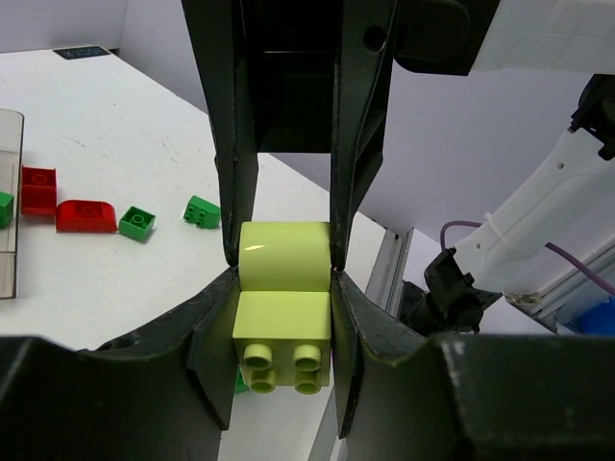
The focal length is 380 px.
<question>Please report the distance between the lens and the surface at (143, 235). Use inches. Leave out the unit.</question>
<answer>17.9</answer>
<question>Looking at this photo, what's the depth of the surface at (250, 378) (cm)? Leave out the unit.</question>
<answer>13.0</answer>
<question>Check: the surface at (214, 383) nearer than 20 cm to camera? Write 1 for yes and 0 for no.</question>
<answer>1</answer>
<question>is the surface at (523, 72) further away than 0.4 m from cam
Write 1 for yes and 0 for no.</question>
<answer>1</answer>
